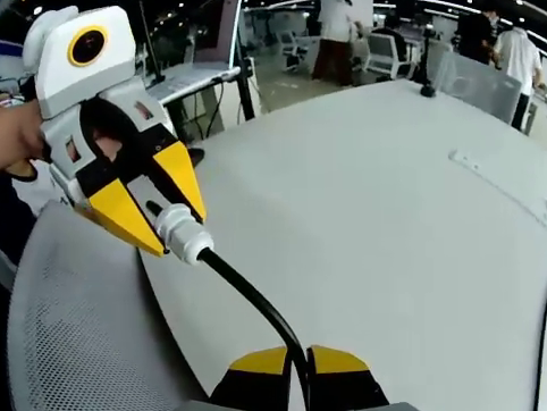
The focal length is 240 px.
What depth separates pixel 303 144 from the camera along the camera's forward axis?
480 millimetres

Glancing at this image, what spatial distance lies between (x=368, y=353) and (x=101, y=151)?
26.7 centimetres

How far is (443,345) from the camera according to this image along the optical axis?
168 millimetres

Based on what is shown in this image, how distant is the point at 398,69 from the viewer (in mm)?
2147

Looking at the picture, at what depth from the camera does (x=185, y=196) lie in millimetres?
125

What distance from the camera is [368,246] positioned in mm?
277

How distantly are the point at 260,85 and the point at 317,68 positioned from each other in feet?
3.02

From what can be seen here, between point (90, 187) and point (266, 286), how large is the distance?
20.8 centimetres

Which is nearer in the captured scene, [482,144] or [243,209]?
[243,209]

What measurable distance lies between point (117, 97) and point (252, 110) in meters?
0.63

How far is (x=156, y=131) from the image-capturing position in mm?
136

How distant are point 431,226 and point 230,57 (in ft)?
1.71

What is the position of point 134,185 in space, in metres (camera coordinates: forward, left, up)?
(0.471, 0.308, 0.051)

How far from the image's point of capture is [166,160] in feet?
0.42

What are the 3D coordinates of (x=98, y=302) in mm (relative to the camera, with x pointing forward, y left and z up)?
(207, 206, -104)

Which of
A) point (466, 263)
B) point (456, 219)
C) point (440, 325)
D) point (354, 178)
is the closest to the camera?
point (440, 325)

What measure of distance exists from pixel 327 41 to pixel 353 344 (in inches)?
145.40

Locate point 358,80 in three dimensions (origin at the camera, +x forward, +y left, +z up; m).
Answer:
(2.942, -1.149, 1.813)

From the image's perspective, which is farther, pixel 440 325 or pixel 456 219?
pixel 456 219

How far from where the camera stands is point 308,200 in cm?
35.3

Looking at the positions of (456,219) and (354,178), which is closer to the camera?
(456,219)

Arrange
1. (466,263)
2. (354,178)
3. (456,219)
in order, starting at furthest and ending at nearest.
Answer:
(354,178) → (456,219) → (466,263)

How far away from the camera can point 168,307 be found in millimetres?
252
